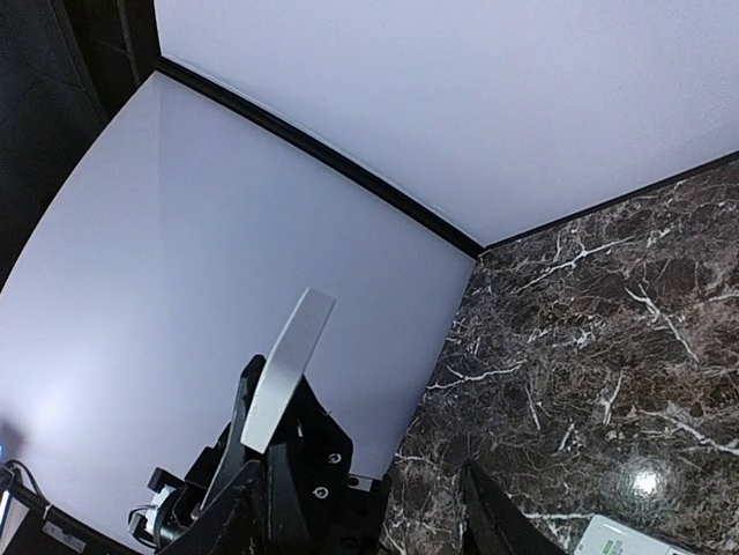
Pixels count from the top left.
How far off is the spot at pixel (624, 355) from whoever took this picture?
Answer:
Approximately 41.7 cm.
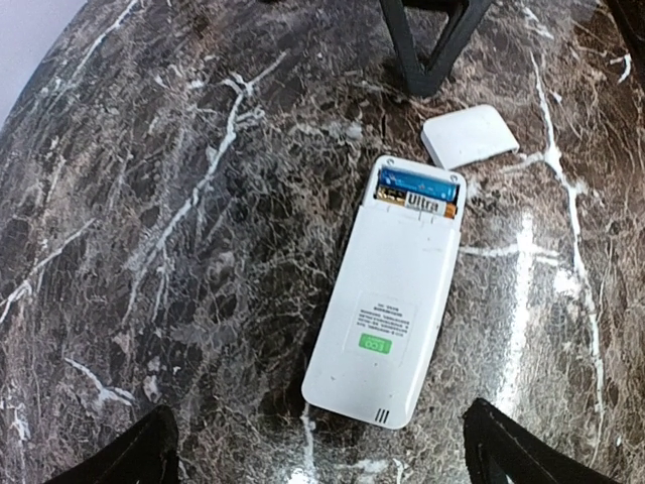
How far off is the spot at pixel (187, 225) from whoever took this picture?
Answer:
Approximately 20.9 cm.
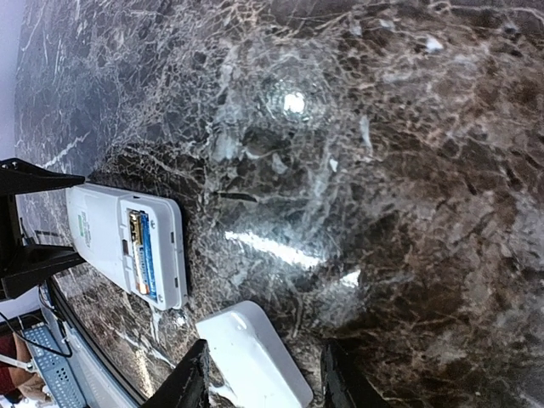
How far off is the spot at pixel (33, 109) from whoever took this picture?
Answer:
Approximately 31.0 cm.
